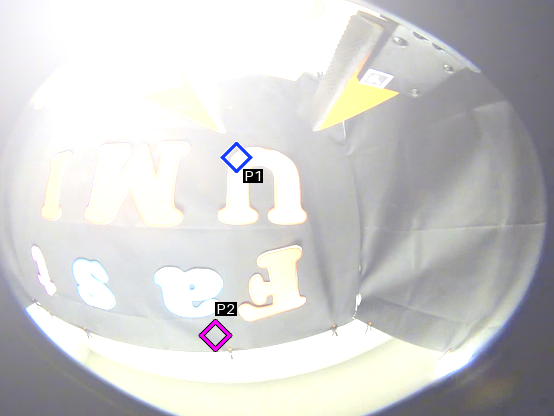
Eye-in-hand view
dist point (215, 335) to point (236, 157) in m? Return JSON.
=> {"value_m": 0.833}
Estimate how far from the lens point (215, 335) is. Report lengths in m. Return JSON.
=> {"value_m": 0.579}
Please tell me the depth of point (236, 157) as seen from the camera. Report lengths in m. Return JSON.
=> {"value_m": 0.618}
